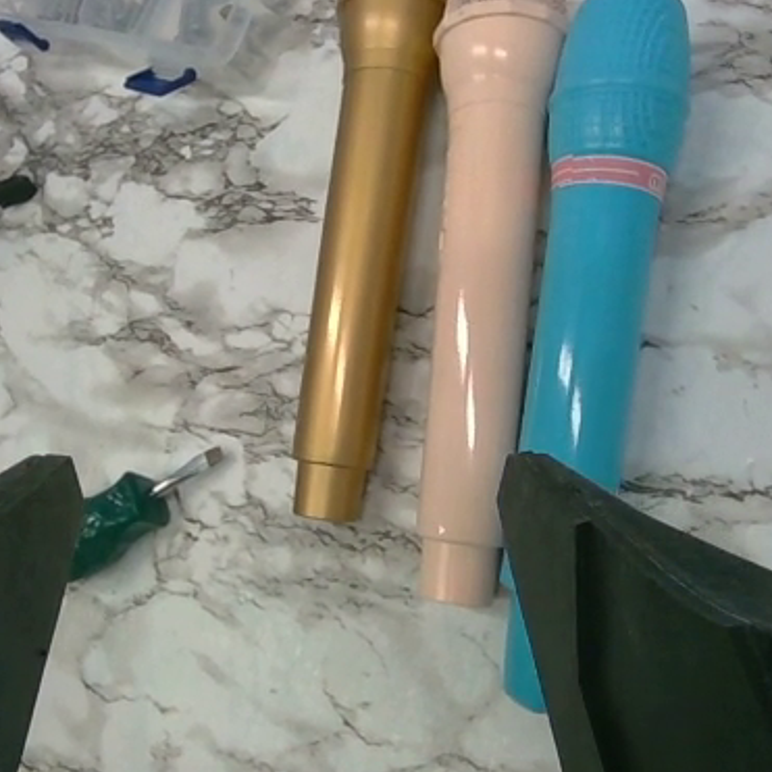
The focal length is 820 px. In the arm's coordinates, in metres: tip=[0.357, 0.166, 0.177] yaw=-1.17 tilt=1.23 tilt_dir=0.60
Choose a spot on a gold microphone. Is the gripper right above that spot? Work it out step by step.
Gold microphone: at (392, 3)
Going straight down, the gripper lands at: (531, 543)
Gap right in the image ≈ -0.021 m
Gap up in the image ≈ 0.199 m
Image right, in the arm's axes = (cos(yaw), sin(yaw)) = (cos(-1.17), sin(-1.17)) = (0.390, -0.921)
Image up, in the arm's axes = (-sin(yaw), cos(yaw)) = (0.921, 0.390)
Move = gap right * image right + gap up * image up = -0.021 * (0.390, -0.921) + 0.199 * (0.921, 0.390) = (0.175, 0.097) m
New position = tip + move = (0.357, 0.166) + (0.175, 0.097) = (0.532, 0.263) m
Distance to move = sqrt(0.175^2 + 0.097^2) = 0.200 m
Lined up (within 0.02 m)? 0.200 >= 0.02, so no
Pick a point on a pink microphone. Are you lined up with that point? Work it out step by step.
Pink microphone: at (504, 28)
Going straight down, the gripper lands at: (531, 543)
Gap right in the image ≈ 0.020 m (measured in the arm's xy plane; from this camera angle, the point appears left of the landing spot)
Gap up in the image ≈ 0.168 m
Image right, in the arm's axes = (cos(yaw), sin(yaw)) = (cos(-1.17), sin(-1.17)) = (0.390, -0.921)
Image up, in the arm's axes = (-sin(yaw), cos(yaw)) = (0.921, 0.390)
Move = gap right * image right + gap up * image up = 0.020 * (0.390, -0.921) + 0.168 * (0.921, 0.390) = (0.163, 0.047) m
New position = tip + move = (0.357, 0.166) + (0.163, 0.047) = (0.520, 0.213) m
Distance to move = sqrt(0.163^2 + 0.047^2) = 0.170 m
Lined up (within 0.02 m)? 0.170 >= 0.02, so no
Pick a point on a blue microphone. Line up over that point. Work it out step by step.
Blue microphone: at (623, 71)
Going straight down, the gripper lands at: (531, 543)
Gap right in the image ≈ 0.056 m
Gap up in the image ≈ 0.140 m
Image right, in the arm's axes = (cos(yaw), sin(yaw)) = (cos(-1.17), sin(-1.17)) = (0.390, -0.921)
Image up, in the arm's axes = (-sin(yaw), cos(yaw)) = (0.921, 0.390)
Move = gap right * image right + gap up * image up = 0.056 * (0.390, -0.921) + 0.140 * (0.921, 0.390) = (0.151, 0.003) m
New position = tip + move = (0.357, 0.166) + (0.151, 0.003) = (0.508, 0.169) m
Distance to move = sqrt(0.151^2 + 0.003^2) = 0.151 m
Lined up before the move (within 0.02 m)? 0.151 >= 0.02, so no
